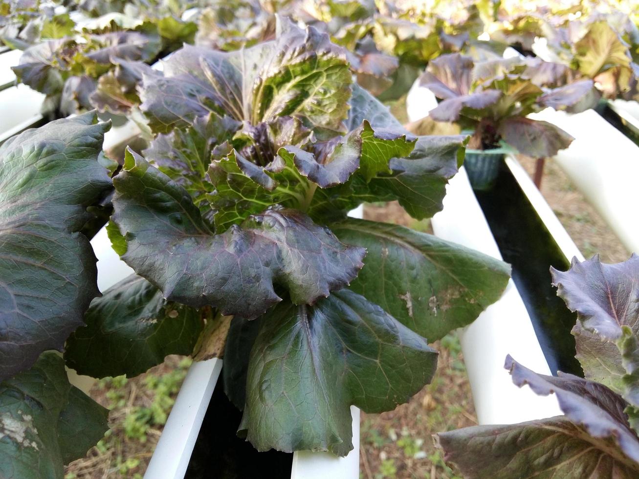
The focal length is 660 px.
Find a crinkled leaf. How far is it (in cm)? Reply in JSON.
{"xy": [225, 254], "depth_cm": 43.4}
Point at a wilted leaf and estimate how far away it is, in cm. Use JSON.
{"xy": [534, 137], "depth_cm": 76.7}
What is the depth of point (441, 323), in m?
0.542
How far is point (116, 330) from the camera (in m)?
0.497
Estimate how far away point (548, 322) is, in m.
0.537
